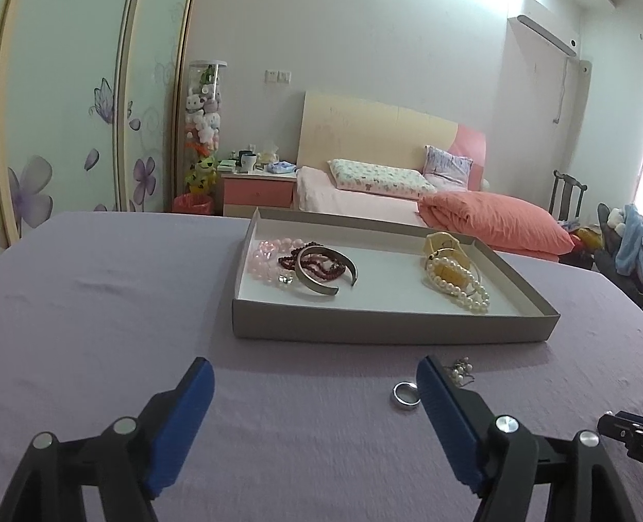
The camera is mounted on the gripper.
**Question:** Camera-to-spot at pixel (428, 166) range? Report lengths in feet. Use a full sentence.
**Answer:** From the viewpoint of this photo, the spot at pixel (428, 166) is 7.1 feet away.

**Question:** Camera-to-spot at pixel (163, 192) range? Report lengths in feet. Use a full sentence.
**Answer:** From the viewpoint of this photo, the spot at pixel (163, 192) is 6.3 feet away.

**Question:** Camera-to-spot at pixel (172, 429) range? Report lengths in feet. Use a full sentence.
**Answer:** From the viewpoint of this photo, the spot at pixel (172, 429) is 0.2 feet away.

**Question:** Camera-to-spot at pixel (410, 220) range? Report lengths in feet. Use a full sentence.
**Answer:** From the viewpoint of this photo, the spot at pixel (410, 220) is 5.1 feet away.

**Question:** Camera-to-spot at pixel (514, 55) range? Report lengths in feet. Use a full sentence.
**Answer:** From the viewpoint of this photo, the spot at pixel (514, 55) is 6.3 feet away.

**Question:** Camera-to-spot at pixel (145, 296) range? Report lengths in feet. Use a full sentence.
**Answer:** From the viewpoint of this photo, the spot at pixel (145, 296) is 0.8 feet away.

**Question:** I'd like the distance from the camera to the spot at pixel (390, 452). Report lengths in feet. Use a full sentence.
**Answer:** From where the picture was taken, the spot at pixel (390, 452) is about 0.5 feet away.

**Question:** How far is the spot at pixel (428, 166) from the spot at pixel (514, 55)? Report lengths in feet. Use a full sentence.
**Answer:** The spot at pixel (428, 166) and the spot at pixel (514, 55) sit about 4.7 feet from each other.

